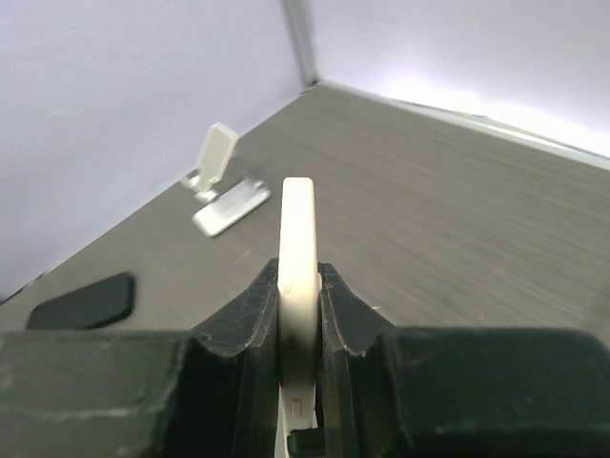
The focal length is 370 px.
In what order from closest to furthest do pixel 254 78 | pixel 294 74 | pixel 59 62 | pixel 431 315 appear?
pixel 431 315 → pixel 59 62 → pixel 254 78 → pixel 294 74

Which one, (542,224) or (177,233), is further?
(177,233)

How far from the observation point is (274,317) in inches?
3.77

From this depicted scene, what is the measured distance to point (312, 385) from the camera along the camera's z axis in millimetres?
120

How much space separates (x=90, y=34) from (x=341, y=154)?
1.348 ft

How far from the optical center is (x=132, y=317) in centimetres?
47.7

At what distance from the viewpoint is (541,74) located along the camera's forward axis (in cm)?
48.7

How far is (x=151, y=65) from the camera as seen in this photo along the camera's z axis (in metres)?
0.611

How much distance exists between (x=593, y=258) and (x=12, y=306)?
2.470ft

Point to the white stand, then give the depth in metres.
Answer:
(216, 152), 0.503 metres

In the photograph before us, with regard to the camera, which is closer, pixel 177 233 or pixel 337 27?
pixel 177 233

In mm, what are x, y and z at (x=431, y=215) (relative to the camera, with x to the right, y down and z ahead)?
(157, -17, 469)

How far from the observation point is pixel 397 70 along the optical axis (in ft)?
2.166

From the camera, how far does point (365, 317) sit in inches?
3.52

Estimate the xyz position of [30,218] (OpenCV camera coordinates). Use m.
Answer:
(-0.445, -0.015, 0.597)

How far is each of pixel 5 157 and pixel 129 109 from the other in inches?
7.50

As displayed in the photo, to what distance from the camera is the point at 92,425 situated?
0.029 meters

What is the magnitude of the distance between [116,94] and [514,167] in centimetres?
60.5
